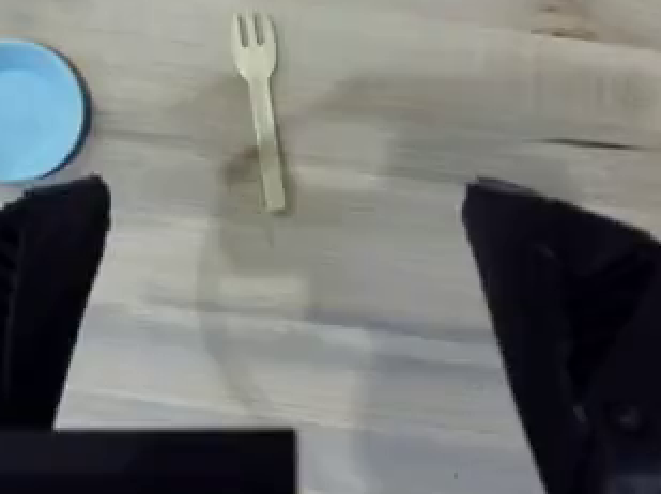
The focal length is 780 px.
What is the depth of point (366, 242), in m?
0.445
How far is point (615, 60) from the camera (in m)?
0.444
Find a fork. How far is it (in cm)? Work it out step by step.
Position in the image: (257, 110)
Edge pixels: (251, 13), (273, 213)
Span in pixels = sqrt((273 - 251)^2 + (213 - 13)^2) = 201 px
Physical span ≈ 11.3 cm
Depth = focal length * physical span / span in pixels = 780 * 11.3 / 201 = 43.9 cm
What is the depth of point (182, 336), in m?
0.445
